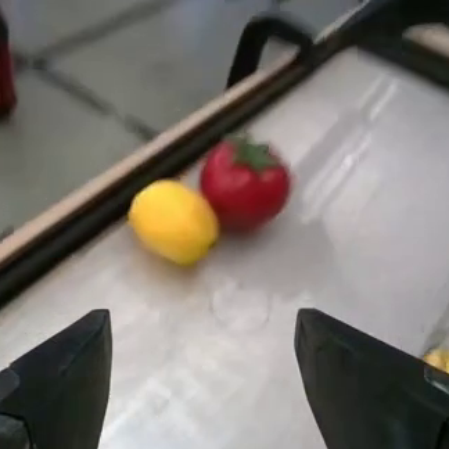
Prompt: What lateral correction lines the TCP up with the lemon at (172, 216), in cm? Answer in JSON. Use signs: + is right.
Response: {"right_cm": -0.4}

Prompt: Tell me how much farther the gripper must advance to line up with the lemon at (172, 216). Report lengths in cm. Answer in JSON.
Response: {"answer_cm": 19.9}

